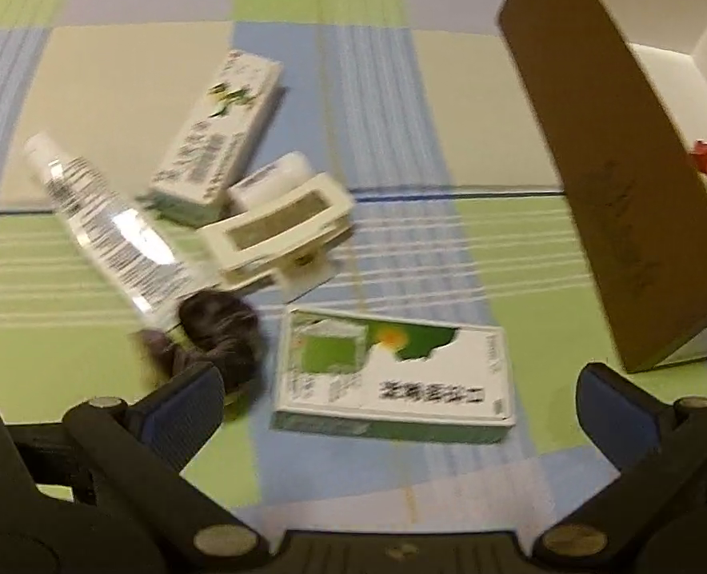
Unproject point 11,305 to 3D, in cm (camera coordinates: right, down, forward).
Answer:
(-18.8, 1.4, 29.0)

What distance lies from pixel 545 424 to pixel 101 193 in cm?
27.8

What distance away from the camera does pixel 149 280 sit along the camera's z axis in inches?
12.14

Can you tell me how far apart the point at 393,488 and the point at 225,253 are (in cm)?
14.6

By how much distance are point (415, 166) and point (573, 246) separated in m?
0.12

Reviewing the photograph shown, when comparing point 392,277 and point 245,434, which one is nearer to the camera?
point 245,434

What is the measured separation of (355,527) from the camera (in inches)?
10.63

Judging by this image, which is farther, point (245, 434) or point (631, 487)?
point (245, 434)

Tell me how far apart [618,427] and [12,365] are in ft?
0.93

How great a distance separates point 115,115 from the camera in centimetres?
36.3

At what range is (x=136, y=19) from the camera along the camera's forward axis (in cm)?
40.8

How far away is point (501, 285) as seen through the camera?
1.171ft

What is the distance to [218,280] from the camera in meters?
0.32

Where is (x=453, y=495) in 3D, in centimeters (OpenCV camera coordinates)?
(4.9, 10.6, 28.6)

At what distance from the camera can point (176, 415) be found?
118 millimetres

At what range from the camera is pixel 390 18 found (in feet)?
1.52

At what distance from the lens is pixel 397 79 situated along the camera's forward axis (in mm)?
429

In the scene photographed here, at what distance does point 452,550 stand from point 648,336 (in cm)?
29.9

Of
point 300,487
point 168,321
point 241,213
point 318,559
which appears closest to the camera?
point 318,559

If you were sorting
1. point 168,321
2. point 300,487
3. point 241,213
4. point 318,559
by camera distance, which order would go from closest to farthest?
point 318,559 < point 300,487 < point 168,321 < point 241,213

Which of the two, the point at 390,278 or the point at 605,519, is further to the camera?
the point at 390,278

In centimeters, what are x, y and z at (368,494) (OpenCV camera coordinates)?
(0.6, 10.1, 28.0)

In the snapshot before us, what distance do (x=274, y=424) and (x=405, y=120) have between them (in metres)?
0.23
